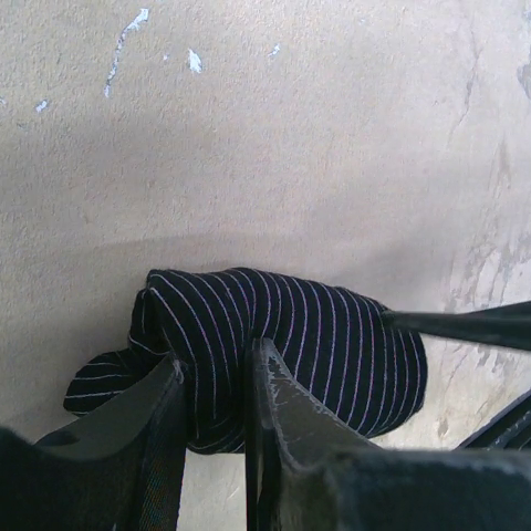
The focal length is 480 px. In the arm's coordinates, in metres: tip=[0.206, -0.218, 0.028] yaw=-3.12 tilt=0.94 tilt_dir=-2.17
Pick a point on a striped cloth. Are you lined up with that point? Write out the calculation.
Striped cloth: at (201, 314)
Where the gripper would land if lowered straight down: (227, 350)
Offset right in the image ≈ -0.011 m
Offset up in the image ≈ 0.013 m
Image right, in the arm's axes = (cos(yaw), sin(yaw)) = (cos(-3.12), sin(-3.12)) = (-1.000, -0.022)
Image up, in the arm's axes = (-sin(yaw), cos(yaw)) = (0.022, -1.000)
Move = offset right × image right + offset up × image up = -0.011 × (-1.000, -0.022) + 0.013 × (0.022, -1.000) = (0.011, -0.013) m
New position = tip + move = (0.206, -0.218) + (0.011, -0.013) = (0.217, -0.231) m
Distance to move = √(0.011² + (-0.013)²) = 0.017 m
Lined up (within 0.02 m)? 0.017 < 0.02, so yes
